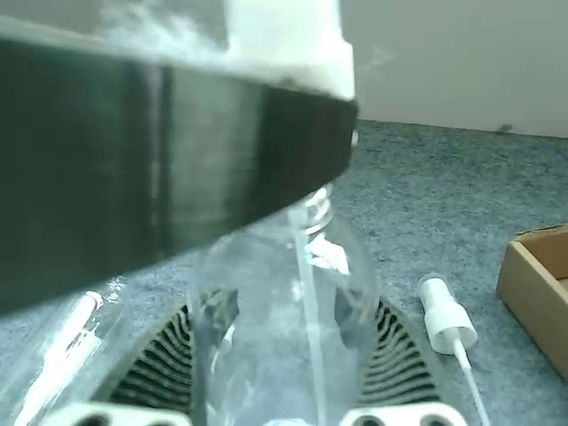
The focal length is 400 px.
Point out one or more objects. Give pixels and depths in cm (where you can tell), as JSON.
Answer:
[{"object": "clear bottle", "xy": [284, 328]}, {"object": "box", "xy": [536, 283], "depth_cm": 20.0}]

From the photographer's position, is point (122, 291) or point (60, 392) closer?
point (60, 392)

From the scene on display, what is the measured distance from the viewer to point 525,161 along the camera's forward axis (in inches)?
13.86

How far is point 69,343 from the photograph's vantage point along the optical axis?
23.3 cm

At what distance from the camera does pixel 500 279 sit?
23.0 centimetres

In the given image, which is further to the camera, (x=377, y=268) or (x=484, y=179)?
(x=484, y=179)

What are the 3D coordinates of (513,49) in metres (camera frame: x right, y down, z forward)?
(0.194, -0.146, 0.356)

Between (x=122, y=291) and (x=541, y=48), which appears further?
(x=541, y=48)

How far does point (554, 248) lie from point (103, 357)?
25.9 cm

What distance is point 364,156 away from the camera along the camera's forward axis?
1.249 ft

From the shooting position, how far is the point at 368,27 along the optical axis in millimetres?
392

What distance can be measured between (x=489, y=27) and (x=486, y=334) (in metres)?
0.275

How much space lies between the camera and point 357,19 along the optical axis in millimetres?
392

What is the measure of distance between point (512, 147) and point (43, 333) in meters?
0.398

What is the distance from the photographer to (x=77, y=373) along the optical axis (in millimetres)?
216

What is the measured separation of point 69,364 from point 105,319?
1.26 inches

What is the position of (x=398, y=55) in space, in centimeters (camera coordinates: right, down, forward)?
(10.3, -15.6, 39.6)

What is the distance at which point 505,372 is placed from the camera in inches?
7.88
